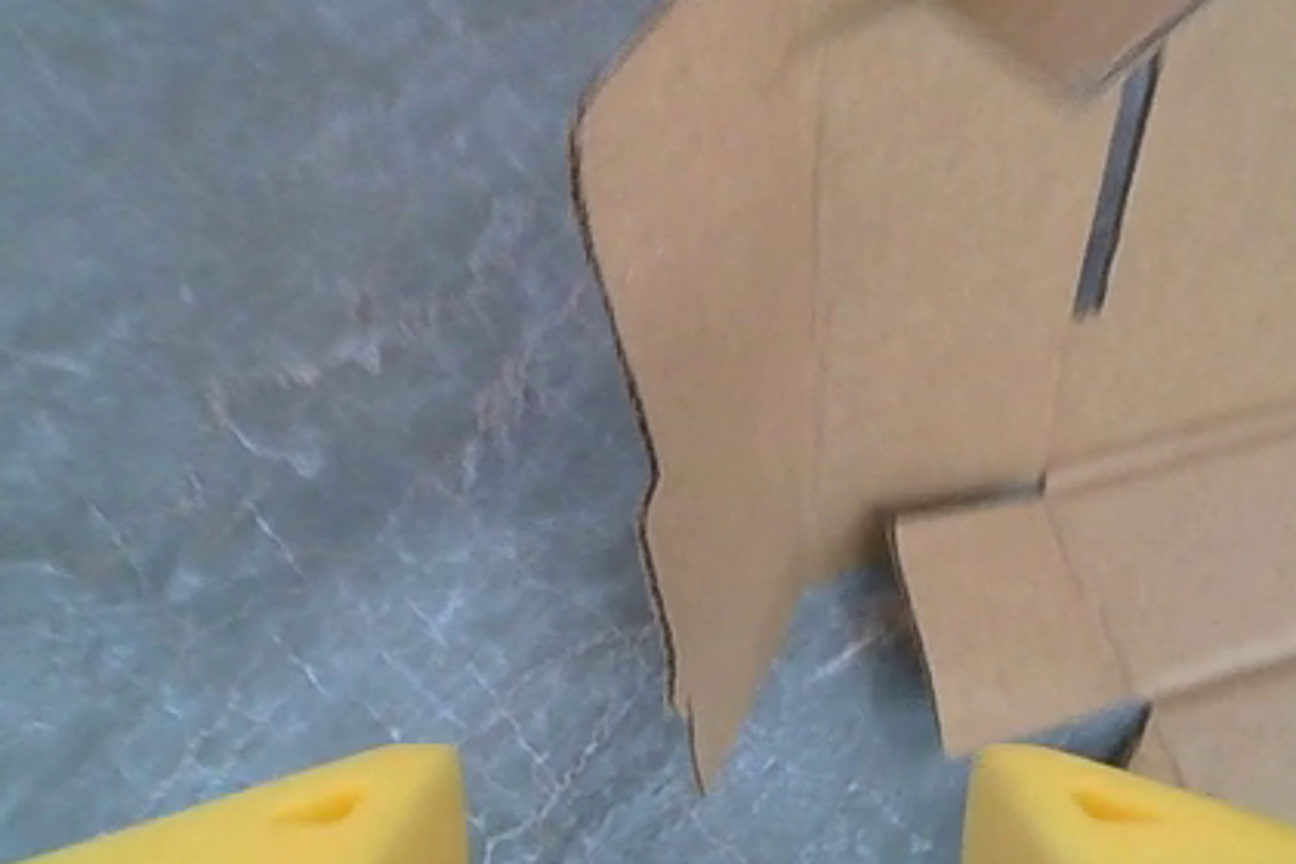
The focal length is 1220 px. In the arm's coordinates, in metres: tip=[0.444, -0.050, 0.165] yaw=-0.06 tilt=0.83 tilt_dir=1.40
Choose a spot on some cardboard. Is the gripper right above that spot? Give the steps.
Cardboard: at (1140, 195)
Spot straight below the gripper: (636, 816)
Gap right in the image ≈ 0.079 m
Gap up in the image ≈ 0.094 m
Image right, in the arm's axes = (cos(yaw), sin(yaw)) = (cos(-0.06), sin(-0.06)) = (0.998, -0.060)
Image up, in the arm's axes = (-sin(yaw), cos(yaw)) = (0.060, 0.998)
Move = gap right × image right + gap up × image up = 0.079 × (0.998, -0.060) + 0.094 × (0.060, 0.998) = (0.084, 0.089) m
New position = tip + move = (0.444, -0.050) + (0.084, 0.089) = (0.528, 0.039) m
Length of the move = √(0.084² + 0.089²) = 0.122 m
Lined up (within 0.02 m)? 0.122 ≥ 0.02, so no
